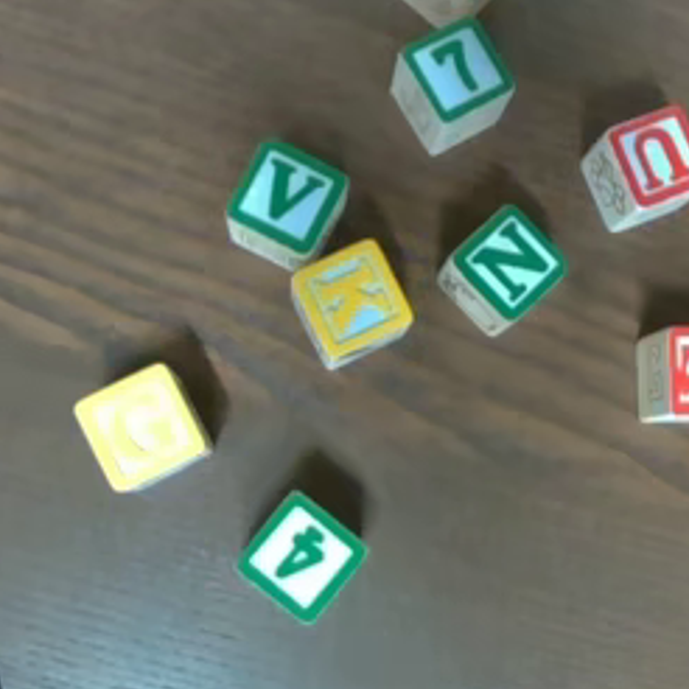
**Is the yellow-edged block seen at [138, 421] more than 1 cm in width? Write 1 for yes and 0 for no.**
1

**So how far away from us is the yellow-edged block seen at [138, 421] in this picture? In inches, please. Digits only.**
10.8

